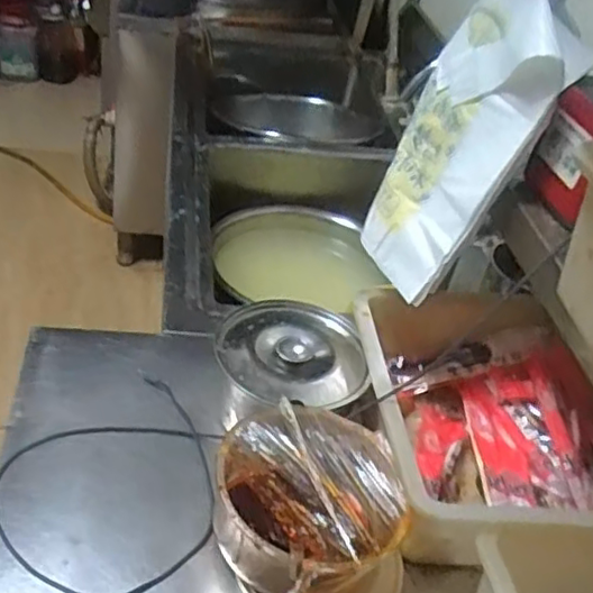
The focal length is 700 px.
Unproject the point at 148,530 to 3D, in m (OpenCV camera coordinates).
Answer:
(-0.147, 0.236, 0.674)

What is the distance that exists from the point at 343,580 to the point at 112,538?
22.9cm

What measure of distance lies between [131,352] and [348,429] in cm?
32.9

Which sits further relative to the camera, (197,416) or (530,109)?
(197,416)

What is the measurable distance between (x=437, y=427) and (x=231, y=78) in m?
1.492

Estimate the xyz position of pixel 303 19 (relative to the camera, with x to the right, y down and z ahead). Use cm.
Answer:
(1.3, -77.3, 205.5)

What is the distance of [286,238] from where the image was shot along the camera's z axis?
4.905ft

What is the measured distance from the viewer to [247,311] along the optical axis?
0.837 m

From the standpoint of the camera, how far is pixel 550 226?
70.3 cm

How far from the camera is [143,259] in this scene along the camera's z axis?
255.2cm

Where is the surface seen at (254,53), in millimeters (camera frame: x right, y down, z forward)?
(-125, -683, 2039)

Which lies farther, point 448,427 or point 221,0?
point 221,0

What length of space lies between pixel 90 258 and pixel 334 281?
136.0cm

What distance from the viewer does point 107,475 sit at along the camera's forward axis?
723mm

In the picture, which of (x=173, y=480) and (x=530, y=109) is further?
(x=173, y=480)

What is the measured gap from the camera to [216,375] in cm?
85.9

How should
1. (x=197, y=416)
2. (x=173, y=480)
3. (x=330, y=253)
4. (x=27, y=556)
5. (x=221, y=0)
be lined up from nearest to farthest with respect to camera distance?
(x=27, y=556), (x=173, y=480), (x=197, y=416), (x=330, y=253), (x=221, y=0)

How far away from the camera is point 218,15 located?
6.553 ft

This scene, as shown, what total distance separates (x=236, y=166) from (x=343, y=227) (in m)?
0.262

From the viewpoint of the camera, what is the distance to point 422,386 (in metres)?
0.902

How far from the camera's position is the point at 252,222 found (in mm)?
1486

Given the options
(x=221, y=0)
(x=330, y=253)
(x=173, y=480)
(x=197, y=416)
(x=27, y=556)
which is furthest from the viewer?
(x=221, y=0)

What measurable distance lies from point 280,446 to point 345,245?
0.860 m
